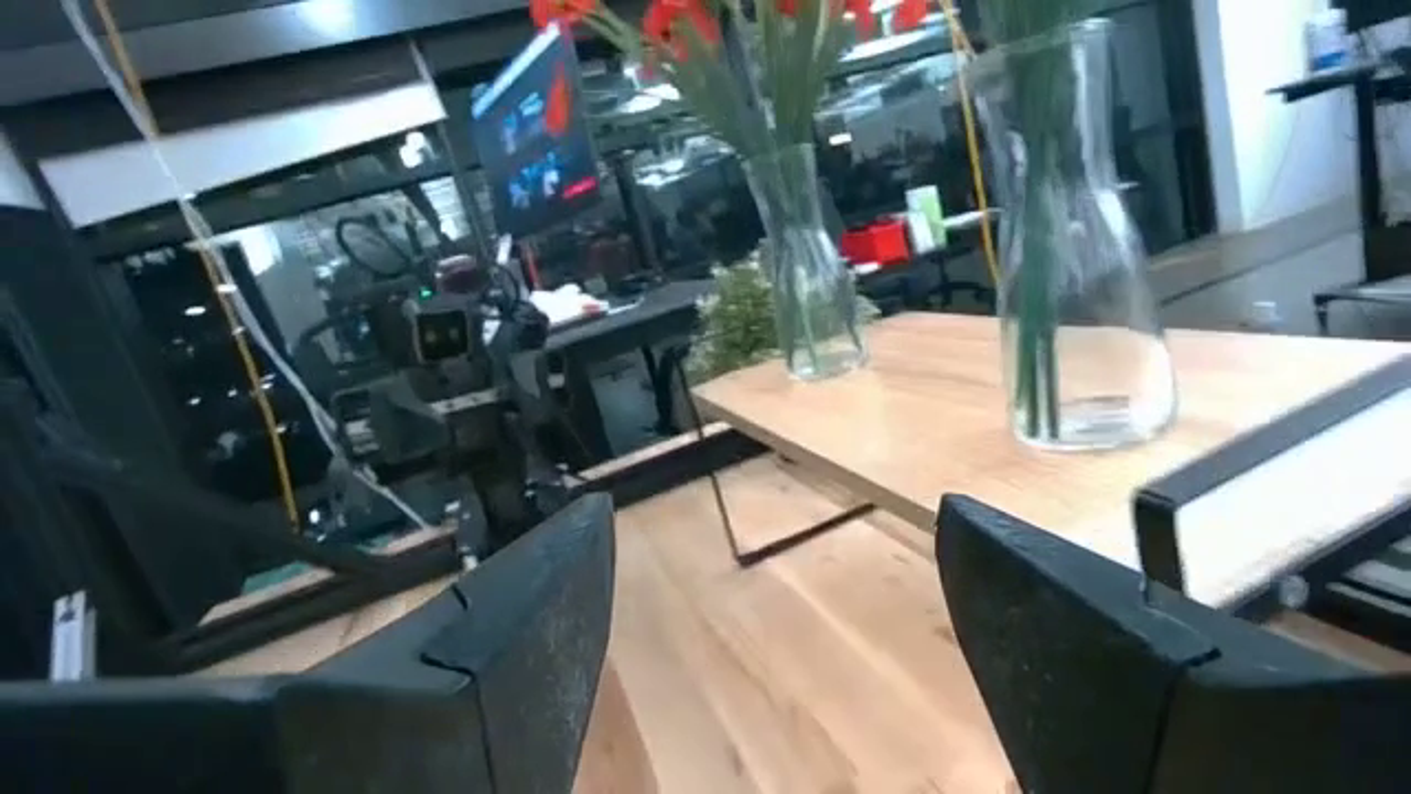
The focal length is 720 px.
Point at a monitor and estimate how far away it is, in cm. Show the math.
Position in the image: (532, 135)
Edge pixels: (516, 56), (548, 225)
Apparent span = √((548 − 516)² + (225 − 56)²) = 172 px
True span ≈ 31.3 cm
Depth = focal length × true span ÷ apparent span = 720 × 31.3 ÷ 172 = 131.0 cm
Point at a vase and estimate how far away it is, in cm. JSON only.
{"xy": [1090, 378], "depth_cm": 25.5}
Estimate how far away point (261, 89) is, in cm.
299.8
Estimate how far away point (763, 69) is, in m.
0.428
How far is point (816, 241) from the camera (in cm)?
44.5
